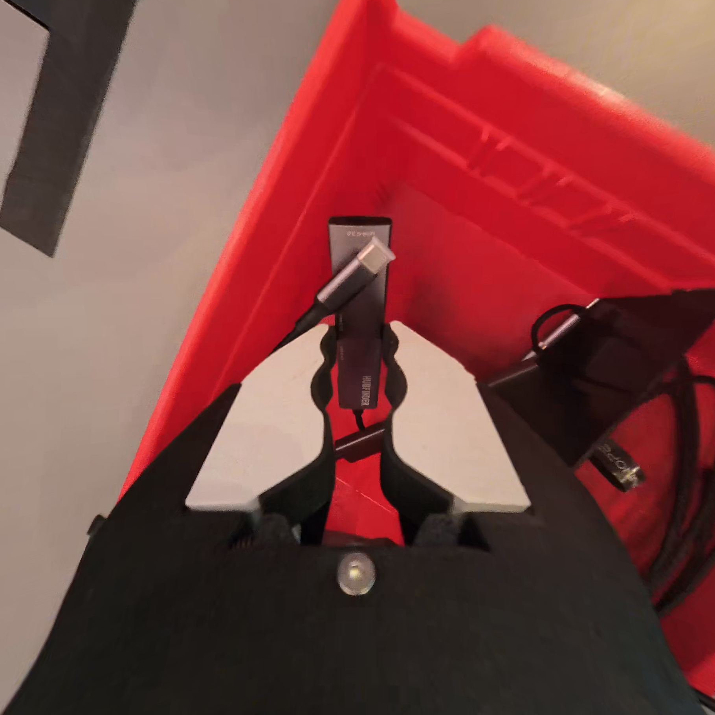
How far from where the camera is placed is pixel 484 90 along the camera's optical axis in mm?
89

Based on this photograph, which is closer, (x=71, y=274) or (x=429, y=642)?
(x=429, y=642)

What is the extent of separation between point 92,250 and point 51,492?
0.216 metres

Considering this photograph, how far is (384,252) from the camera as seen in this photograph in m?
0.106

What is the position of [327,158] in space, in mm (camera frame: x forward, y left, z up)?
(109, 10, 70)

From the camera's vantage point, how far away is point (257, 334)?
5.63 inches

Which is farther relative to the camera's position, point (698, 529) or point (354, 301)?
point (698, 529)

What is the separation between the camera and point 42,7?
7.44 inches

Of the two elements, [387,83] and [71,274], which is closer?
[387,83]

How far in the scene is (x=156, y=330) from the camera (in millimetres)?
226

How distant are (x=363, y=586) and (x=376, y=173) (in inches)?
6.26

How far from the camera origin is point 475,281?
18.2 centimetres

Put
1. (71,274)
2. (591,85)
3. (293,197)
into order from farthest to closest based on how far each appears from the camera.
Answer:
(71,274), (293,197), (591,85)

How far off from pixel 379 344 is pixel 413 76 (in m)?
0.091

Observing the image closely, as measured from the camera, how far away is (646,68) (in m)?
0.151

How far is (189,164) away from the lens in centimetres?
19.6

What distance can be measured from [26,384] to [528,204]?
14.47 inches

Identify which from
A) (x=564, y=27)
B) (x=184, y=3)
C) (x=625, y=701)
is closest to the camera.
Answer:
(x=625, y=701)

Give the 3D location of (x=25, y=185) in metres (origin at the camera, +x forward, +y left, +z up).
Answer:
(0.217, 0.228, 0.119)

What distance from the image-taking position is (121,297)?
22.4cm

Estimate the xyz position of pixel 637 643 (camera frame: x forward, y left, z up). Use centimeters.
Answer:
(4.5, -4.0, -4.1)

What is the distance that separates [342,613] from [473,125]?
0.440 feet

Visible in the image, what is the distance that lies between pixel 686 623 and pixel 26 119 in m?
0.497
